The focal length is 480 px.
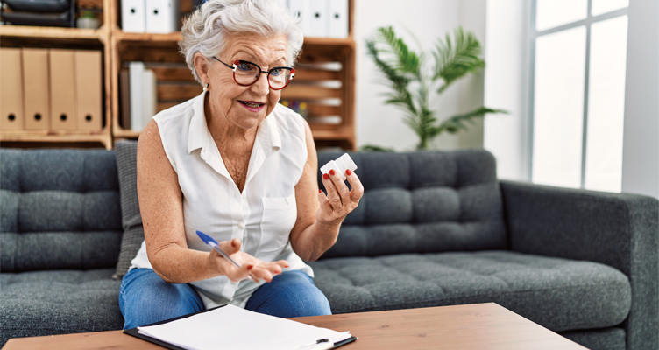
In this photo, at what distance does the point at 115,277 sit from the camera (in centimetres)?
147

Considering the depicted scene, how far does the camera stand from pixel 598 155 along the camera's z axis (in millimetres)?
2268

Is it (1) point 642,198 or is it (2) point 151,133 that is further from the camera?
(1) point 642,198

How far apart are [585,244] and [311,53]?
66.0 inches

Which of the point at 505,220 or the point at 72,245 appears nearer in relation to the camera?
the point at 72,245

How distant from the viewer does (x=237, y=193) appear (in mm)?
1129

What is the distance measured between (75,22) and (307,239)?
6.08ft

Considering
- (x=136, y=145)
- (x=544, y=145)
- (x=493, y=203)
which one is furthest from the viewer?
(x=544, y=145)

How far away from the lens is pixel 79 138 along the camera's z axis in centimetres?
216

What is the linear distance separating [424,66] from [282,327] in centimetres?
232

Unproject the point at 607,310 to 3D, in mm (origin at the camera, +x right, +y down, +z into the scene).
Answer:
(855, 416, 1477)

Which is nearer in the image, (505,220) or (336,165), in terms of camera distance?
(336,165)

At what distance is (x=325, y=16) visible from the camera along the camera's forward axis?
7.62 ft

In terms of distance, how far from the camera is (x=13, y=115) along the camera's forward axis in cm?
210

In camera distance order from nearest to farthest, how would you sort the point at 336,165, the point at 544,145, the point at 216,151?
the point at 336,165 → the point at 216,151 → the point at 544,145

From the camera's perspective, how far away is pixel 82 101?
215 centimetres

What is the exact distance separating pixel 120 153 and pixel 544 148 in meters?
2.12

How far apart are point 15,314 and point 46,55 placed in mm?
1362

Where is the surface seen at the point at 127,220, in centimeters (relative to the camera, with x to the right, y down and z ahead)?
(-66, 15, 156)

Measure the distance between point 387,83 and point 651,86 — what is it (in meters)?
1.25

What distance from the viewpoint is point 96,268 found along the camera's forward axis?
1627 millimetres

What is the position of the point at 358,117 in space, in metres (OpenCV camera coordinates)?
(0.17, -0.33, 2.79)

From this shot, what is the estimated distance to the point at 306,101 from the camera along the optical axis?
271 centimetres
